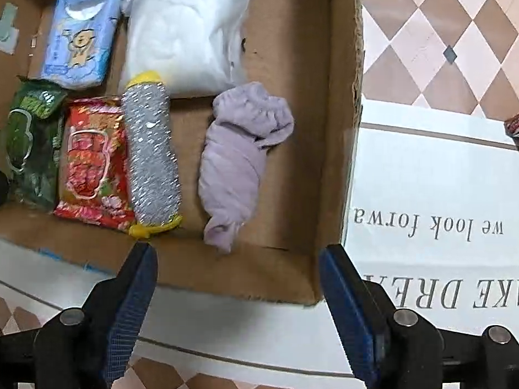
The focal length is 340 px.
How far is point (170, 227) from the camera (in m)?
0.259
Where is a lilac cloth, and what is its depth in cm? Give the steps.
Position in the image: (239, 147)
Edges: (206, 214), (265, 89)
Size in the image = √((265 - 206)² + (214 - 89)²) = 138 px
Actual size ≈ 9.6 cm
Distance = focal length × actual size / size in the image = 340 × 9.6 / 138 = 23.7 cm
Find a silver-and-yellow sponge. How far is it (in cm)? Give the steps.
Position in the image: (151, 152)
Edges: (128, 156), (175, 153)
Size in the image = √((175 - 128)² + (156 - 153)²) = 47 px
Actual size ≈ 3.4 cm
Distance = focal length × actual size / size in the image = 340 × 3.4 / 47 = 24.6 cm
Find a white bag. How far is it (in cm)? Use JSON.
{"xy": [184, 31], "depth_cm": 22.7}
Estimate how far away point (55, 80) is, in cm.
27.1
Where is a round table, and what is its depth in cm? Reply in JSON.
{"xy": [460, 21], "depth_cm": 24.7}
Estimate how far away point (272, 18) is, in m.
0.271
